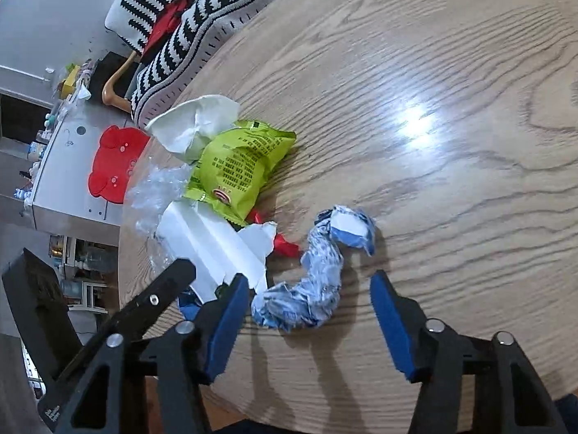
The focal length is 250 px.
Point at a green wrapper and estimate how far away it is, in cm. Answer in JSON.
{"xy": [236, 163], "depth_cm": 17.8}
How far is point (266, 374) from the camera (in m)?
0.172
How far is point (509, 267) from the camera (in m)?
0.095
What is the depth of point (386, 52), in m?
0.161
